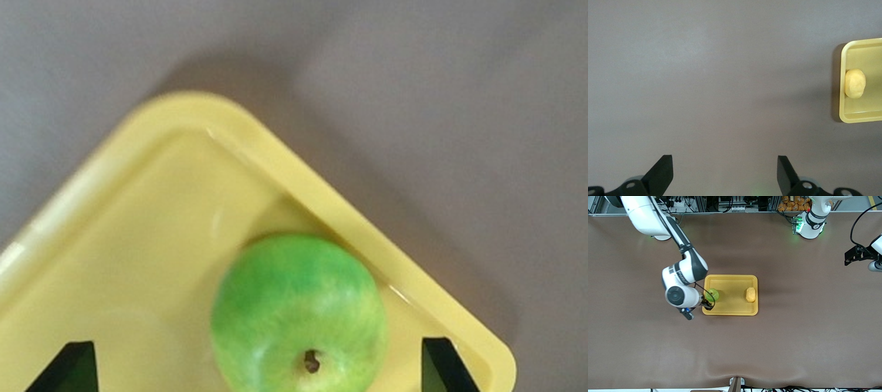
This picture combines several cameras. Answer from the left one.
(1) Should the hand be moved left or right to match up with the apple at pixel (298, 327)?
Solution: right
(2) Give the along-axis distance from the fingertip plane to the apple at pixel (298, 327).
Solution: around 0.060 metres
